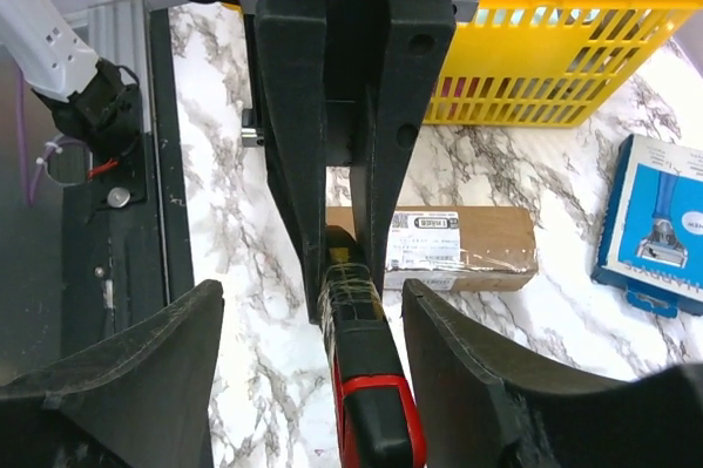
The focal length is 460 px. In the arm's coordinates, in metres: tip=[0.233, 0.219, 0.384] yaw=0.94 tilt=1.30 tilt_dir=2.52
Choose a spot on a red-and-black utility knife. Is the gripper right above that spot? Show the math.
Red-and-black utility knife: at (380, 435)
Where the gripper would land: (314, 300)
Gap right in the picture ≈ 0.018 m
Gap up in the picture ≈ -0.044 m
Picture right, in the arm's axes = (cos(yaw), sin(yaw)) = (cos(0.94), sin(0.94)) = (0.590, 0.808)
Picture up, in the arm's axes = (-sin(yaw), cos(yaw)) = (-0.808, 0.590)
Move = gap right × picture right + gap up × picture up = 0.018 × (0.590, 0.808) + (-0.044) × (-0.808, 0.590) = (0.046, -0.011) m
Goal = tip + move = (0.233, 0.219) + (0.046, -0.011) = (0.279, 0.208) m
Length of the move = √(0.046² + (-0.011)²) = 0.047 m
Lined up (within 0.02 m)? 0.047 ≥ 0.02, so no
